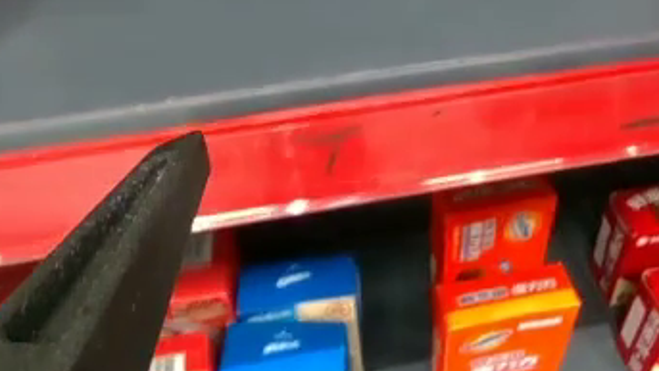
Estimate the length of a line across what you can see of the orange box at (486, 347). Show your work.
Physical size ≈ 10.6 cm
Edges: (434, 357), (572, 332)
Size in pixels = sqrt((572 - 434)^2 + (357 - 332)^2) = 140 px
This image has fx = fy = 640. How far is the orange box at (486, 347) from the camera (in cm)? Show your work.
Distance from the camera = focal length * physical size / size in pixels = 640 * 10.6 / 140 = 48.5 cm
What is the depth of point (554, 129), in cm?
24.7
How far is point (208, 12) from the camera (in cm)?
27.8
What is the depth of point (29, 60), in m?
0.26
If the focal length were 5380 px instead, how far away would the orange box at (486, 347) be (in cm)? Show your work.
Distance from the camera = focal length * physical size / size in pixels = 5380 * 10.6 / 140 = 407.3 cm
